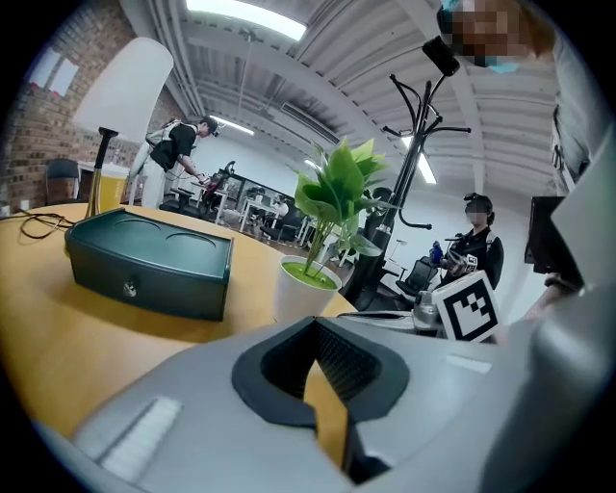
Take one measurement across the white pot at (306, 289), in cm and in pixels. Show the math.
Real size: about 8.5 cm
Opposite edges: (276, 288), (335, 294)
Size in the image = sqrt((335 - 276)^2 + (294 - 288)^2) = 59 px
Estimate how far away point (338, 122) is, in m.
2.47
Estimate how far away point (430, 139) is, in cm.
173.7
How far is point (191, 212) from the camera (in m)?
1.34
